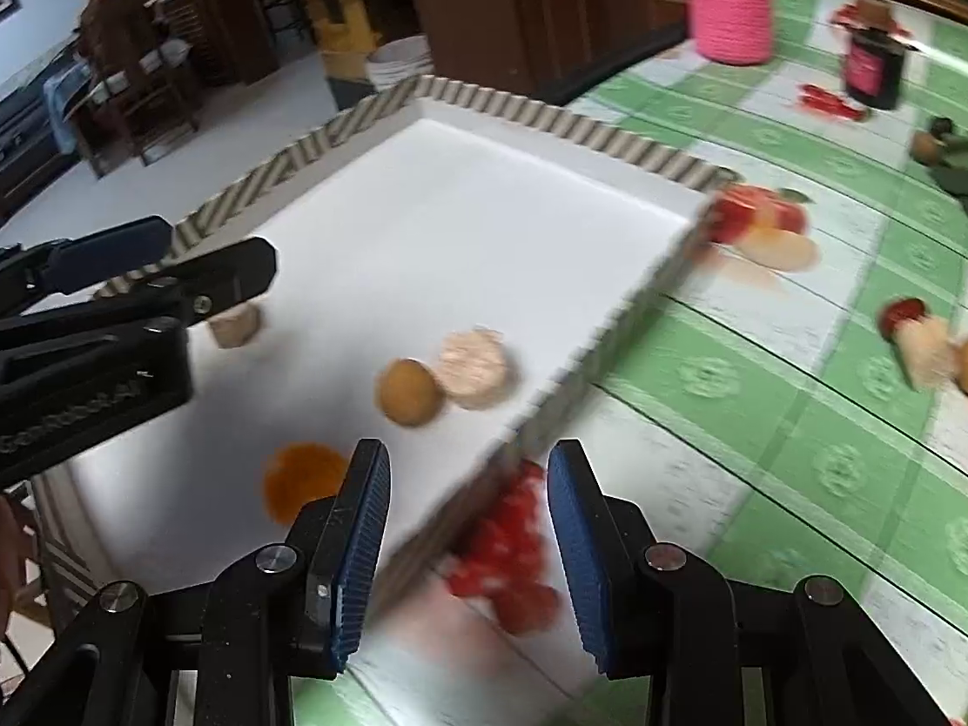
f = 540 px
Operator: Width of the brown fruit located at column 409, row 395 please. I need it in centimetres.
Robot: 2.6 centimetres
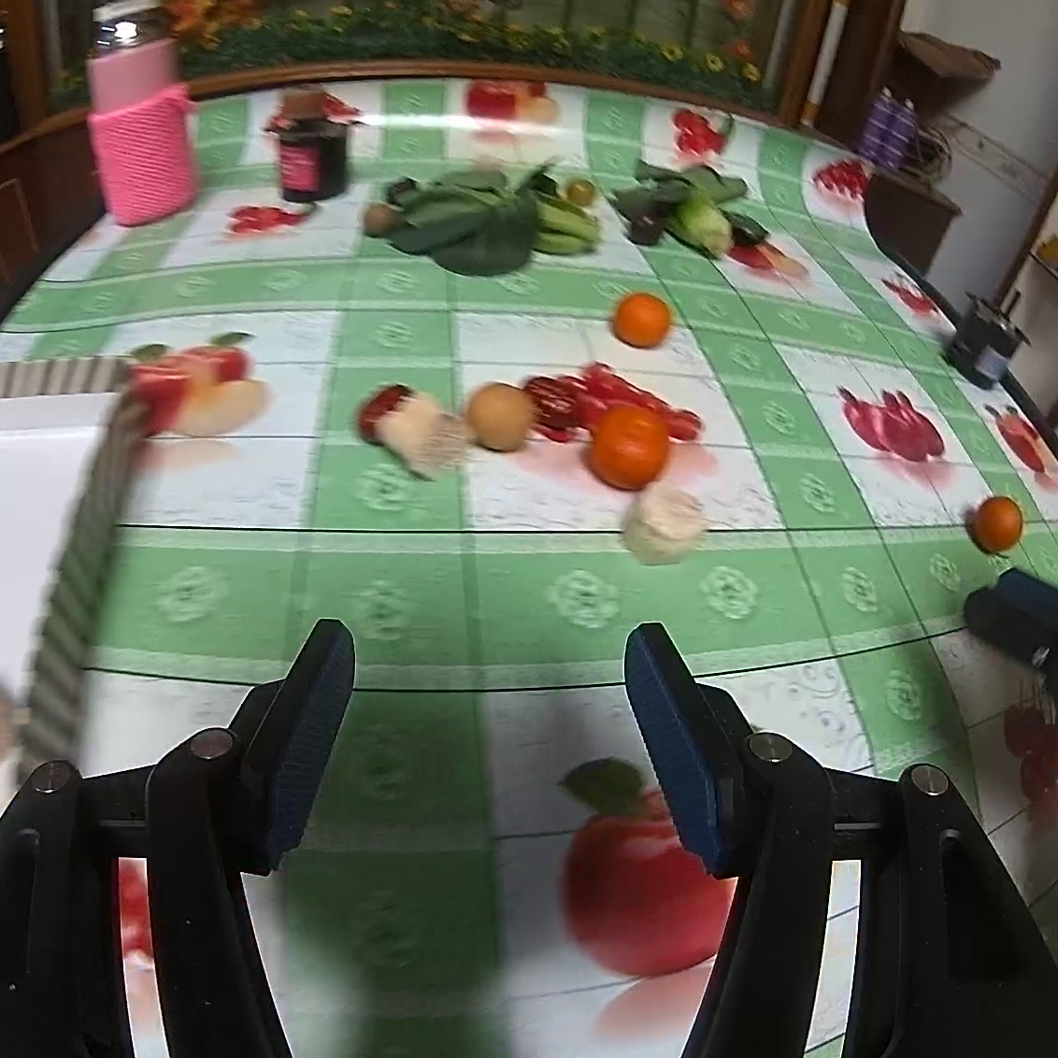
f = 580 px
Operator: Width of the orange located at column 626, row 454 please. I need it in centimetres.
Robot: 3.0 centimetres
